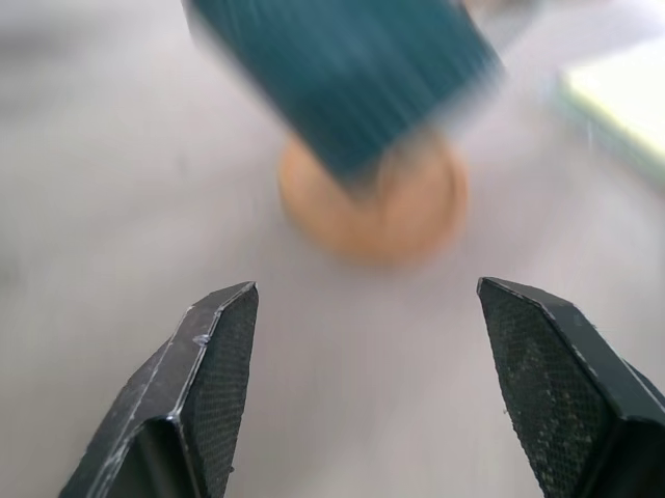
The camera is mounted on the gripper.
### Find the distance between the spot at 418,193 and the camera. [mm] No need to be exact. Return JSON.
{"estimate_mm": 260}

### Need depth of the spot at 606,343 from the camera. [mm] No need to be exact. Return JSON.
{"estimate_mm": 66}

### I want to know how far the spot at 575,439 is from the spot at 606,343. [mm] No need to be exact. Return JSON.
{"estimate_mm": 16}

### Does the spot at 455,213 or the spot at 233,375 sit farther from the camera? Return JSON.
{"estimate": "spot at 455,213"}

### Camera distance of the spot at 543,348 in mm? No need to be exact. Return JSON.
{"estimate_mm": 72}

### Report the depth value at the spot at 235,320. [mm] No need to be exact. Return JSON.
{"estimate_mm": 83}

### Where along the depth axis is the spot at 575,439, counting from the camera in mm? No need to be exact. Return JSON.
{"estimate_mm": 64}

